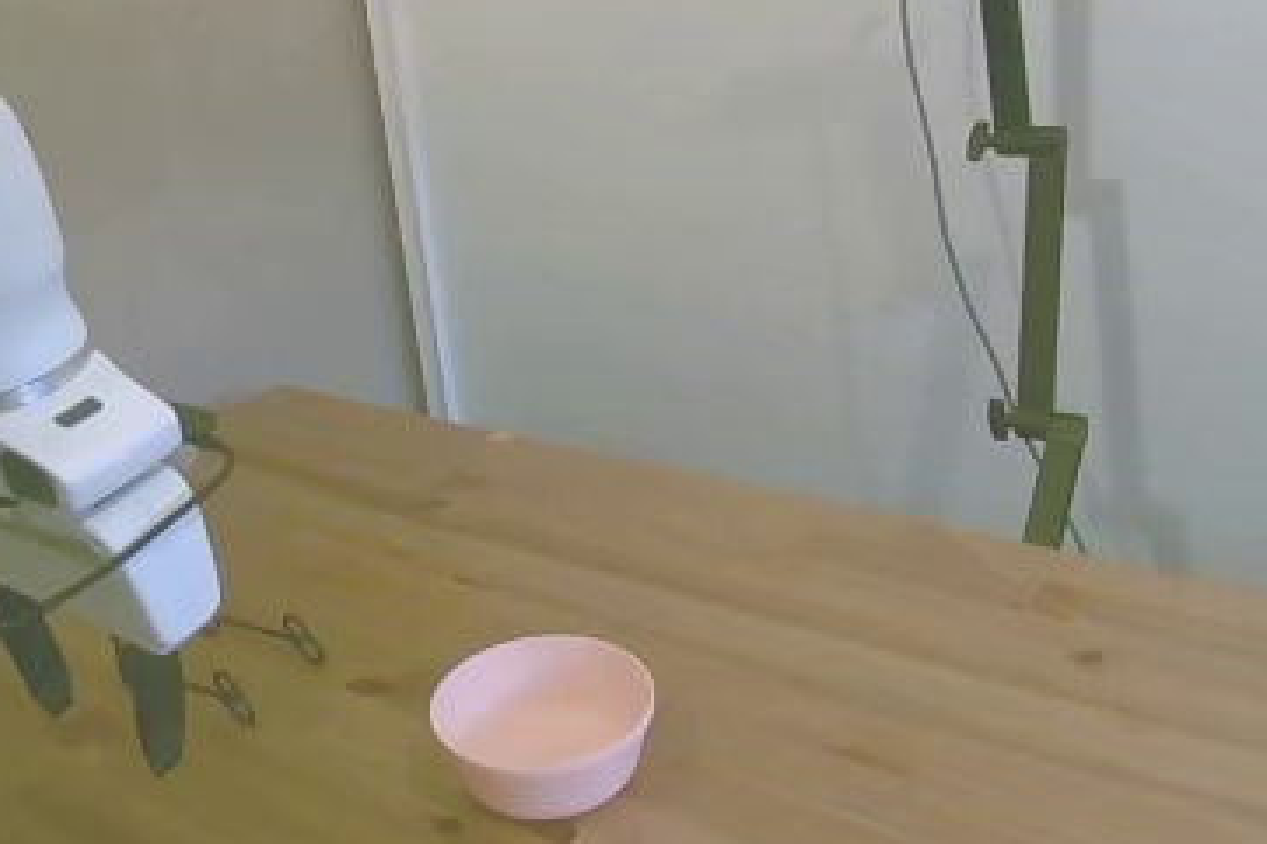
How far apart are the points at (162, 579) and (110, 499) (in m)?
0.042
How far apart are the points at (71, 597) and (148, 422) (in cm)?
10.2
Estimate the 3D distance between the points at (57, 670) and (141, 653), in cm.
11.5
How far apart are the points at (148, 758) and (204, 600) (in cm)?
11.4
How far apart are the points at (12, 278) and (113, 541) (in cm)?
11.9
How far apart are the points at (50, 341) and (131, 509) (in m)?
0.082
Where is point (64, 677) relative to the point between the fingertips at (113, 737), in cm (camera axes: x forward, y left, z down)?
2.1, 3.2, -2.4
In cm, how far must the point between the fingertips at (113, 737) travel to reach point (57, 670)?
4.8
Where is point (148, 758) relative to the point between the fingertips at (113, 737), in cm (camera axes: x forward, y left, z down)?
-4.0, -2.8, -0.4
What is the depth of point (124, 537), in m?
0.583
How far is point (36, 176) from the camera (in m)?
0.597
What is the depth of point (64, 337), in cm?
61.2
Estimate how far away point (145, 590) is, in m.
0.589
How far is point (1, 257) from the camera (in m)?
0.579
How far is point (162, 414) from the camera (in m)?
0.609
